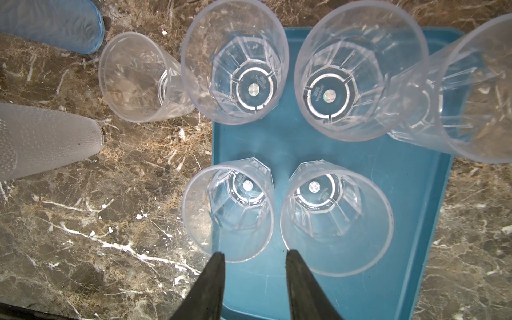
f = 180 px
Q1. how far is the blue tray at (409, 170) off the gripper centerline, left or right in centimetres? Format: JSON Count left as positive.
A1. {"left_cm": -17.9}

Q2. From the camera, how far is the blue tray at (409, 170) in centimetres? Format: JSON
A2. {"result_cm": 20.9}

